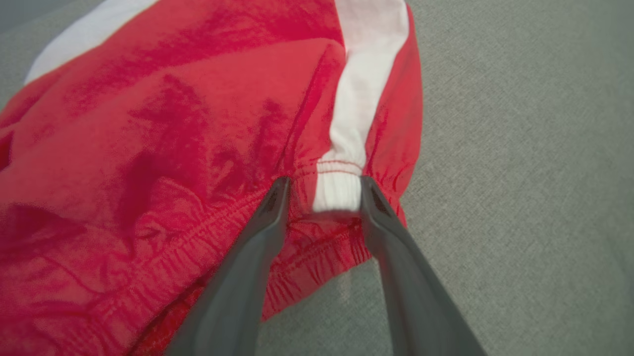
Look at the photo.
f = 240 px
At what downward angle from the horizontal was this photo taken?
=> 72°
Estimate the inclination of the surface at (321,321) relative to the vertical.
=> 90°
